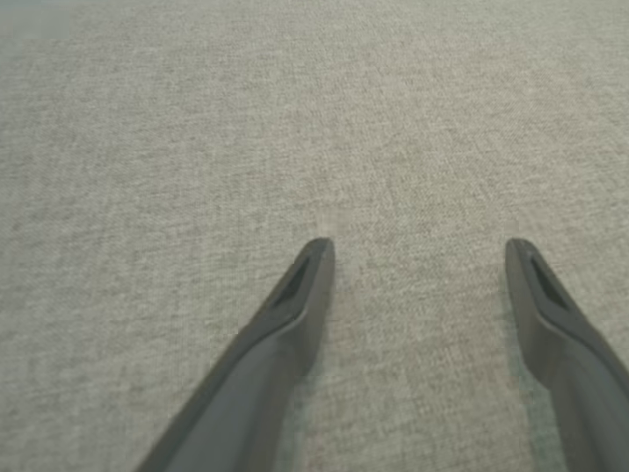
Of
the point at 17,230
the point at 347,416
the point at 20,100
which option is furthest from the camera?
the point at 20,100

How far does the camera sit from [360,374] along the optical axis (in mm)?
86

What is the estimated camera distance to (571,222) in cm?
10.4

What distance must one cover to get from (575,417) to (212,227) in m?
0.091

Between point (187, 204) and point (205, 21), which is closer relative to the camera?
point (187, 204)

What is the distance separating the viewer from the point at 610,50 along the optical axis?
16.6 centimetres

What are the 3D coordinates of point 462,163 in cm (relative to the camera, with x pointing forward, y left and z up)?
(12.3, -4.4, 2.1)

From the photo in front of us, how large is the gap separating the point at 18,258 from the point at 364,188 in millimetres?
85

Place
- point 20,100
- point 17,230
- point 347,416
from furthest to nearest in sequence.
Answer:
point 20,100
point 17,230
point 347,416

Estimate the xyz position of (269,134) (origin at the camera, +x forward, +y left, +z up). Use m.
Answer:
(0.141, 0.013, 0.032)

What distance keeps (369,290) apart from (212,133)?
78 millimetres

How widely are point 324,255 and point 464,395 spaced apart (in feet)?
0.135

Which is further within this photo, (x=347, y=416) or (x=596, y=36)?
(x=596, y=36)

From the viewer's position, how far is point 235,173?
0.129 meters

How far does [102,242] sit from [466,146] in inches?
4.04

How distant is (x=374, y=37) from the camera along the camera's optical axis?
18.5 centimetres

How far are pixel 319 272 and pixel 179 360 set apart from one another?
0.033m

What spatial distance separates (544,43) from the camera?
0.174m

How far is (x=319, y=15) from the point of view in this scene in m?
0.206

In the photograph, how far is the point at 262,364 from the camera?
7.6cm

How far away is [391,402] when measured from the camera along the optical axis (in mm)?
82

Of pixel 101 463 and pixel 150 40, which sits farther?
pixel 150 40

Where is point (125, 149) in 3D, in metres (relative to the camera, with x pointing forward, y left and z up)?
(0.142, 0.055, 0.026)
